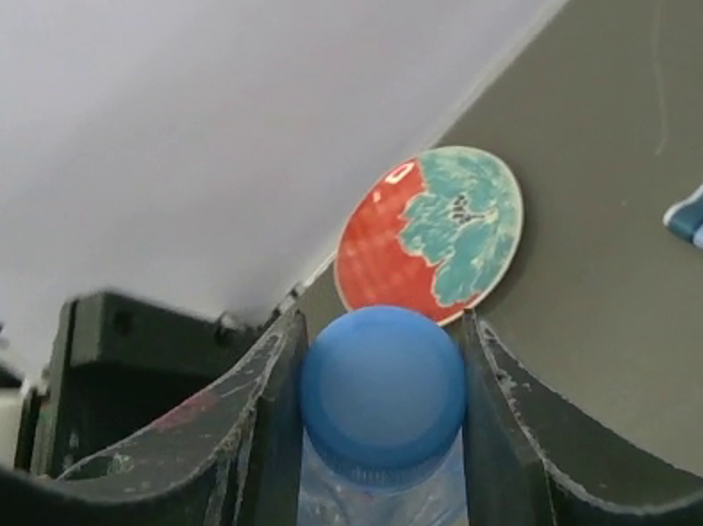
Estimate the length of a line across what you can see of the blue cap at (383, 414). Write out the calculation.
Actual size ≈ 3.3 cm
Edge pixels: (383, 307), (383, 485)
Size in pixels = 485 - 307 = 178 px
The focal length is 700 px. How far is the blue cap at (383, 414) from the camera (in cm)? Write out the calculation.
Distance = focal length * actual size / size in pixels = 700 * 3.3 / 178 = 13.0 cm
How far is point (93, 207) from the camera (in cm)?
70.9
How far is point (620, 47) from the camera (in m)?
0.739
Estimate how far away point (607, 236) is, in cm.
63.3
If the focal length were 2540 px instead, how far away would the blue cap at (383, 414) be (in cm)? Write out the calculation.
Distance = focal length * actual size / size in pixels = 2540 * 3.3 / 178 = 47.1 cm
